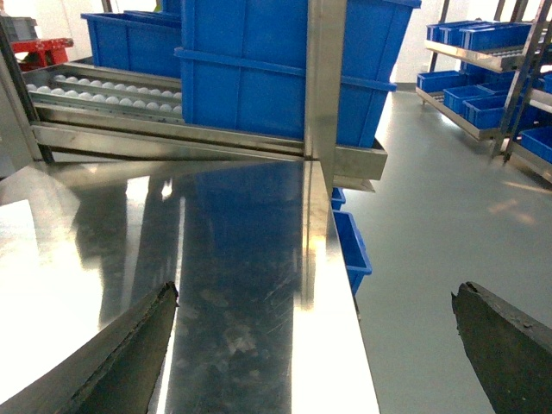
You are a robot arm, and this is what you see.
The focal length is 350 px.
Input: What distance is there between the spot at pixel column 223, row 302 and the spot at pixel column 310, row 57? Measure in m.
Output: 0.487m
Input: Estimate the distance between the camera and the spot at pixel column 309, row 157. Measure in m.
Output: 0.746m
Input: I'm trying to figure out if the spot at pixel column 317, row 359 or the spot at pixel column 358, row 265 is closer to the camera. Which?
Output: the spot at pixel column 317, row 359
